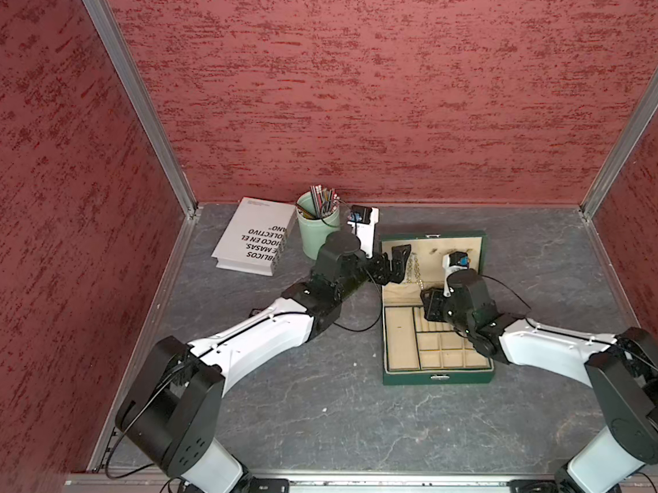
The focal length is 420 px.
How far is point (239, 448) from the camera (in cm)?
81.5
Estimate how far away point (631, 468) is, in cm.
53.6
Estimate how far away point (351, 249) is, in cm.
64.7
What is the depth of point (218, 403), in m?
0.462
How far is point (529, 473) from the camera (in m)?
0.801
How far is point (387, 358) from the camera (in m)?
0.871
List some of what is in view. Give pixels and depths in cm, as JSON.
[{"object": "coloured pencils bundle", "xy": [324, 201], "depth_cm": 104.3}, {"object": "white book", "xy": [253, 240], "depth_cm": 109.3}]
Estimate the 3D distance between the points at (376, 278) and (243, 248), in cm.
46.2
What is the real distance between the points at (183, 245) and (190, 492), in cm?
64.3
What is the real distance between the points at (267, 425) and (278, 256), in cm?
41.7
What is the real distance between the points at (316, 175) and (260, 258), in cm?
29.4
